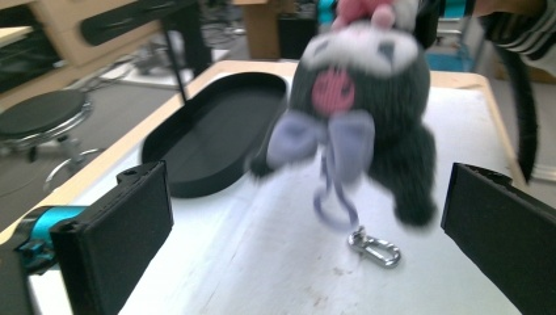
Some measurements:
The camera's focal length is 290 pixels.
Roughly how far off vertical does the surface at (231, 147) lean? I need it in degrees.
90

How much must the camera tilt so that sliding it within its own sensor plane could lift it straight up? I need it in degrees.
40

